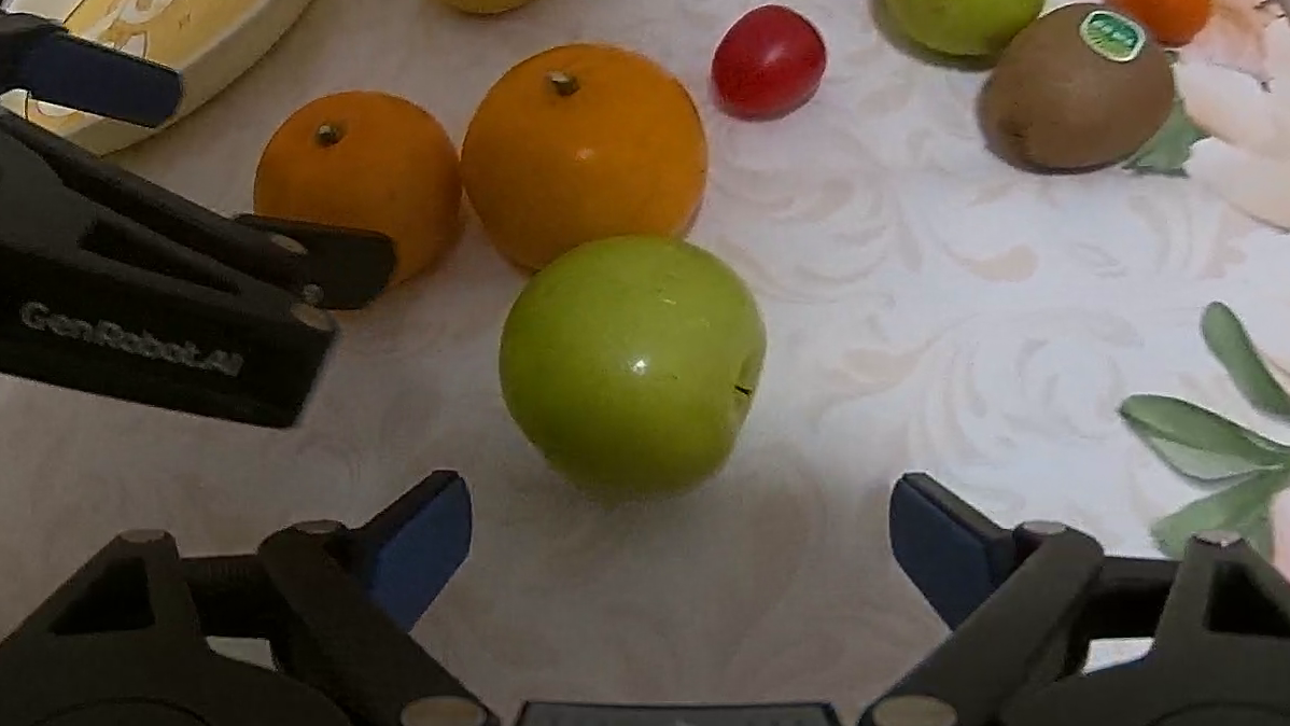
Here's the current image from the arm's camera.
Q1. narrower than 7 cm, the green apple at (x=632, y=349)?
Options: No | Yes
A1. Yes

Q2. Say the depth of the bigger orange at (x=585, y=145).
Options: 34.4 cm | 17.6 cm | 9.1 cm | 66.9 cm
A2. 17.6 cm

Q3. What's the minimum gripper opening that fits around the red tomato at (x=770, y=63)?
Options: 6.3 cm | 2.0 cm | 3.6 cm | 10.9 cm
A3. 3.6 cm

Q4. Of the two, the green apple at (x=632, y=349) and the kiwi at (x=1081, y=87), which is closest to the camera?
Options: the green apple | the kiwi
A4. the green apple

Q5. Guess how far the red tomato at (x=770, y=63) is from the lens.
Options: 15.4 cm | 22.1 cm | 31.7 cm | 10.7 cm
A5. 22.1 cm

